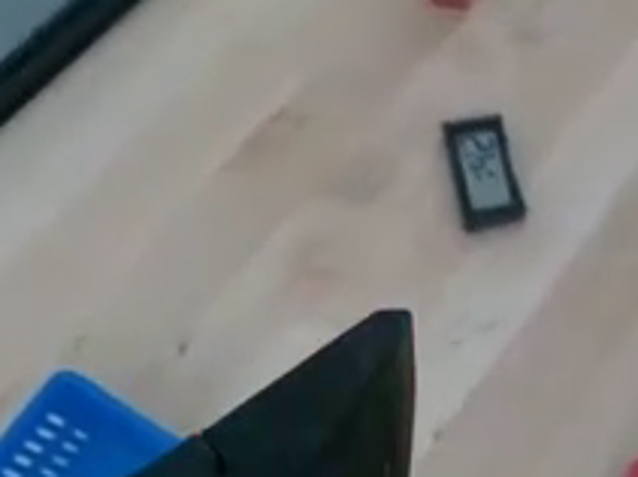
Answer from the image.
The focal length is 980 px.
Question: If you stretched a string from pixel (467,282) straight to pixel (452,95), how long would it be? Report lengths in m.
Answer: I'd say 0.116 m.

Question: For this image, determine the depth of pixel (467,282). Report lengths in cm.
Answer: About 52.3 cm from the camera.

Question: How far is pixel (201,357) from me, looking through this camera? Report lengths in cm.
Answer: It's 52.5 cm away.

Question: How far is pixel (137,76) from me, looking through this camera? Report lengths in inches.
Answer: It's roughly 23.2 in from the lens.

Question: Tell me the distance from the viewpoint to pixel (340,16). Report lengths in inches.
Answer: About 23.3 in from the camera.

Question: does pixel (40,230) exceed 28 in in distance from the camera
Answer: No.

